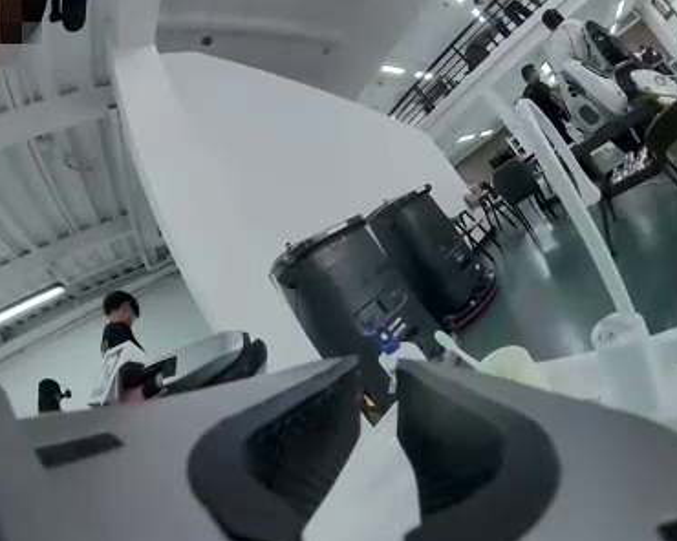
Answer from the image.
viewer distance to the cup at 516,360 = 312 mm
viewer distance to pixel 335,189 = 2436 mm
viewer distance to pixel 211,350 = 226 mm
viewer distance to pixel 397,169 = 3069 mm
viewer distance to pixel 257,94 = 2526 mm
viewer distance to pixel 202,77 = 2293 mm
